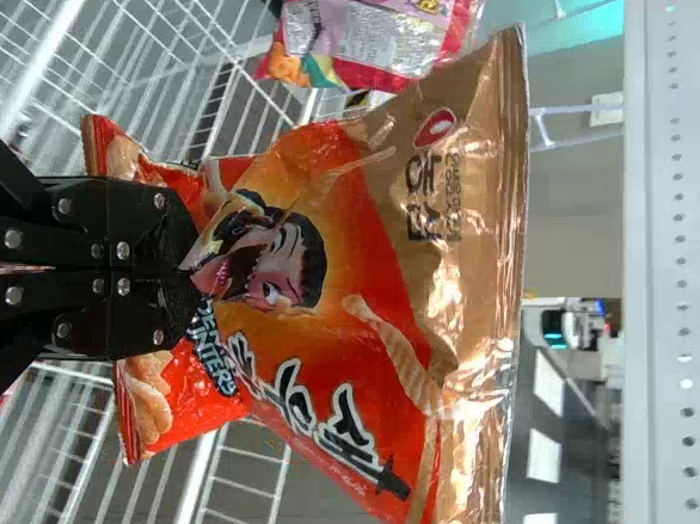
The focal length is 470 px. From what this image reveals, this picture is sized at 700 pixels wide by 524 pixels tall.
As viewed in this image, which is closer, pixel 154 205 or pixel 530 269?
pixel 154 205

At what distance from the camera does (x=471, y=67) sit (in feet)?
0.438

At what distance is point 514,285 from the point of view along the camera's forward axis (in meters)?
0.132

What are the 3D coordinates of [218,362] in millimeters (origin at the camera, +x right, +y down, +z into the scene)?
(-57, 44, 206)

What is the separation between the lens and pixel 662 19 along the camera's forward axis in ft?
1.228

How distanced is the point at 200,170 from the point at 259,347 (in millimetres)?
91

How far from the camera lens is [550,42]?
170.3 cm

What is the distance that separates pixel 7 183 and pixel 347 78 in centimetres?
43.7

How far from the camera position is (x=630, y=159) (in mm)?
340

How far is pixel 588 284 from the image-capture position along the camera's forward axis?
1.837 metres

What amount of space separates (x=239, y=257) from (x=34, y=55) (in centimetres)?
28.2

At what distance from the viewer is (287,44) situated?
0.494 metres

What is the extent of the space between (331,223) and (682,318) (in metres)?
0.257

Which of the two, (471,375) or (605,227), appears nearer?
(471,375)

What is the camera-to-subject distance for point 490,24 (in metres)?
1.784

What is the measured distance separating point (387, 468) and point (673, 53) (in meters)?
0.395

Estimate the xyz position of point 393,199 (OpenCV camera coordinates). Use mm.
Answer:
(13, -18, 136)

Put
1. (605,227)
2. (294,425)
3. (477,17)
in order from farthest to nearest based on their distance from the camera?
(605,227)
(477,17)
(294,425)

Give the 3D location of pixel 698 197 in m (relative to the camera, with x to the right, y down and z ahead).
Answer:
(0.234, -0.044, 0.308)

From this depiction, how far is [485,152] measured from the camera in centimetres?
13.1

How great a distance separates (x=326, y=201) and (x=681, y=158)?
0.302 metres

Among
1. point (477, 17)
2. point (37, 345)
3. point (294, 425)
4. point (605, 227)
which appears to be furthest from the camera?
point (605, 227)

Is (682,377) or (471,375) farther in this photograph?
(682,377)
